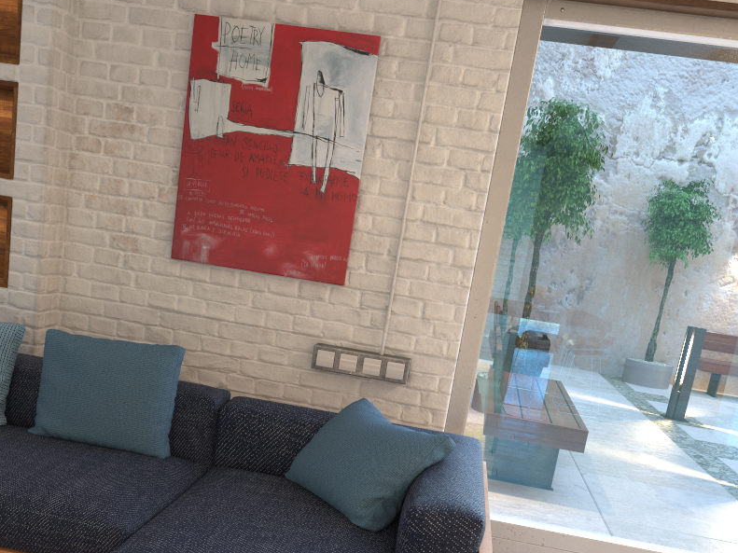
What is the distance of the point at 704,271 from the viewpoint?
3.34 m

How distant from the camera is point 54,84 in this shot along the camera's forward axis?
11.1 feet

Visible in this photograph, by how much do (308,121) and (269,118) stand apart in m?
0.16

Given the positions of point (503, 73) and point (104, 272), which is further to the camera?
point (104, 272)

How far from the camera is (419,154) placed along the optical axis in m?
3.37

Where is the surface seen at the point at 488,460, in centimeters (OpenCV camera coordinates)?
(52, 79, 346)

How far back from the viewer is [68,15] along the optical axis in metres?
3.46

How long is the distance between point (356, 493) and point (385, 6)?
1.90 m

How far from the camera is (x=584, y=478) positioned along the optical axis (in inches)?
134

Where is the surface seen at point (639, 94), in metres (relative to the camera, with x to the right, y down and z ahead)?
(1.03, -0.68, 3.36)

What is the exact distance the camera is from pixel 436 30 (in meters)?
3.33

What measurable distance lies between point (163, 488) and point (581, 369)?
178 cm

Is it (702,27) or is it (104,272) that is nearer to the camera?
(702,27)

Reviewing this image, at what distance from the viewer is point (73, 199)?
3.55 metres

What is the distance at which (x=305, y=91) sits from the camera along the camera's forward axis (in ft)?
11.1

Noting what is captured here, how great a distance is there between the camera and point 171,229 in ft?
11.5

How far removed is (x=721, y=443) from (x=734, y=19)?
5.26 ft

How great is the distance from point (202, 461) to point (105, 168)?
1.33 metres

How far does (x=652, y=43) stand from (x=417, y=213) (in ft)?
3.51

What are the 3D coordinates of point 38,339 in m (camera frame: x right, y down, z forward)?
(-1.41, 0.26, 3.43)
